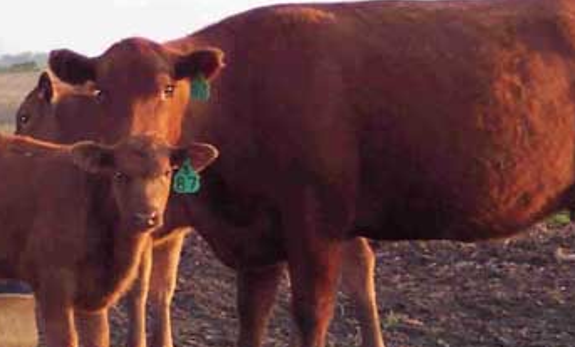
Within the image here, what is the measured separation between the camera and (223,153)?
386 inches

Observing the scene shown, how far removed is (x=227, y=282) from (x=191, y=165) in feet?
18.5

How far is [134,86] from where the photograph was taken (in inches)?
371

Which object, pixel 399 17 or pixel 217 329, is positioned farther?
pixel 217 329

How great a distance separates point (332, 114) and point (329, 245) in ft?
2.22

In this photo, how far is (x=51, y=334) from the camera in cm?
865

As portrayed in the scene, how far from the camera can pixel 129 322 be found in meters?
11.1

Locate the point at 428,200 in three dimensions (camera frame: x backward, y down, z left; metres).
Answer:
(-10.10, 0.14, -0.75)

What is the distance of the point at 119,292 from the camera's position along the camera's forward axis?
8.74 m

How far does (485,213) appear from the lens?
33.6ft

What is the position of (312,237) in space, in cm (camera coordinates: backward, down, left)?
(-969, 32, -13)

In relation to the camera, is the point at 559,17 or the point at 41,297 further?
the point at 559,17

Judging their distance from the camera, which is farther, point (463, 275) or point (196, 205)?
point (463, 275)

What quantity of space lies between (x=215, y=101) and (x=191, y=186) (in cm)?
118

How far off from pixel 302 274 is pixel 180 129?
3.18 feet

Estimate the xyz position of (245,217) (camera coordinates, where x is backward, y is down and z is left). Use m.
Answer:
(-9.89, 0.23, 0.22)

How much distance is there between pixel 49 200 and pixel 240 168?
1.36m

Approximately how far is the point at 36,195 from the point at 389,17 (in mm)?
2439

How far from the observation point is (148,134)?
8548 millimetres

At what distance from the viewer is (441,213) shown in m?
10.2

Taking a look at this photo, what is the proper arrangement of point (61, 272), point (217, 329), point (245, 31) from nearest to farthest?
1. point (61, 272)
2. point (245, 31)
3. point (217, 329)

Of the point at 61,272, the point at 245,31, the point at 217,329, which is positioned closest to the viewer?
the point at 61,272

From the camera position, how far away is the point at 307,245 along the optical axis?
9.70 meters
